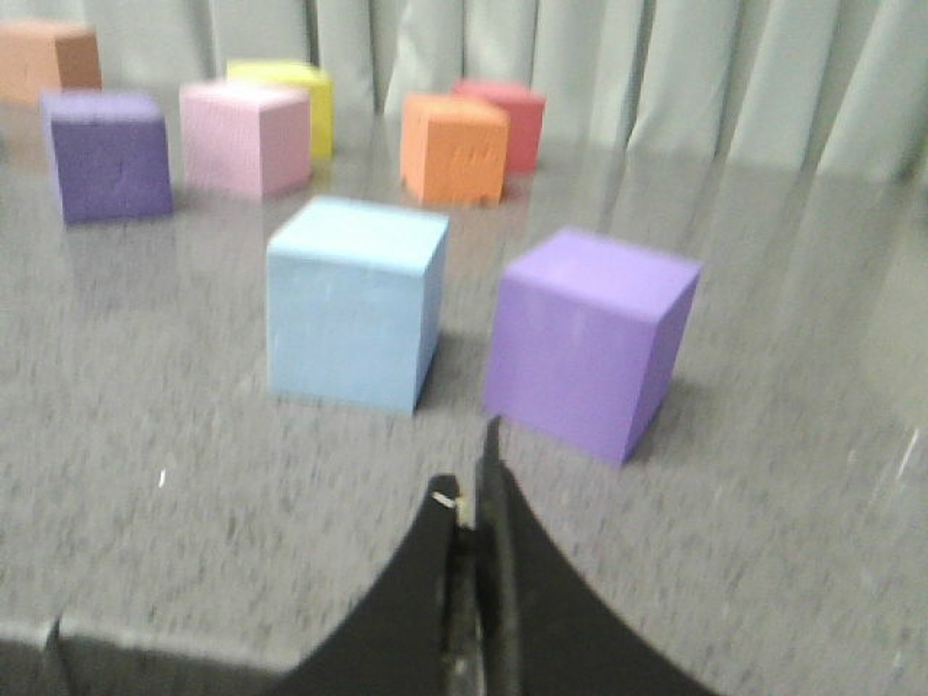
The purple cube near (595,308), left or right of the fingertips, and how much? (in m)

right: 0.043

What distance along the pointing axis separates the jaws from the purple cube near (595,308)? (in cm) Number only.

13.4

